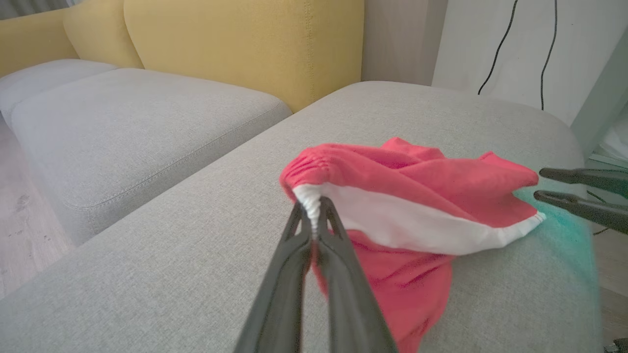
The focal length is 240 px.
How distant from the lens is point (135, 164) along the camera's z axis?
0.451 meters

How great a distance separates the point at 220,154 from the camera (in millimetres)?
537

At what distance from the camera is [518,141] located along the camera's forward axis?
0.368 m

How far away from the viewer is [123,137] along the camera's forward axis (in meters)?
0.516

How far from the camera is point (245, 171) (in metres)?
0.346

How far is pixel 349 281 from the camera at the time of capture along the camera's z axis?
2.58 inches

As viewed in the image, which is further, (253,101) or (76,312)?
(253,101)

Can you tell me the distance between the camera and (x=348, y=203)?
0.113 metres

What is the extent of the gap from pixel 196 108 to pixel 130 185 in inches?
10.62

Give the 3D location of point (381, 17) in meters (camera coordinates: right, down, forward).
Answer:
(0.214, -0.533, 0.737)

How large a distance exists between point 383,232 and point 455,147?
288 mm

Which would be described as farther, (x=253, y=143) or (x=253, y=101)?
(x=253, y=101)

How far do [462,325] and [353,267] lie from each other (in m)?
0.174

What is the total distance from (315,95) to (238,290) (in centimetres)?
62.4

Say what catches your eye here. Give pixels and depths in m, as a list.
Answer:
- garment [393, 196]: 0.122 m

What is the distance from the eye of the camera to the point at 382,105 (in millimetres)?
481

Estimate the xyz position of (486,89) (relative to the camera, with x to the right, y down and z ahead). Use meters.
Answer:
(0.661, -0.374, 0.894)

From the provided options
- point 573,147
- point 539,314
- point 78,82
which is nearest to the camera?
point 539,314
